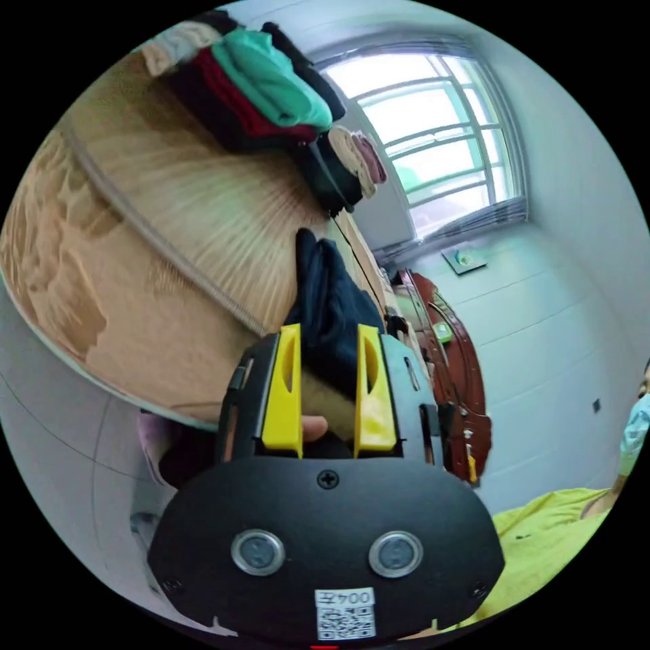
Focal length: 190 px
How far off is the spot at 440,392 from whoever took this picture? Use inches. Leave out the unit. 60
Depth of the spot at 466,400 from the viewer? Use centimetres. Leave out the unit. 152
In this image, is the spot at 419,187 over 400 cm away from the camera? No
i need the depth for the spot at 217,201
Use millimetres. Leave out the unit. 203
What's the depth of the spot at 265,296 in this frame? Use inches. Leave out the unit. 10
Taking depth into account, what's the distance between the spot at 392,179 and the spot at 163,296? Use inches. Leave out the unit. 126
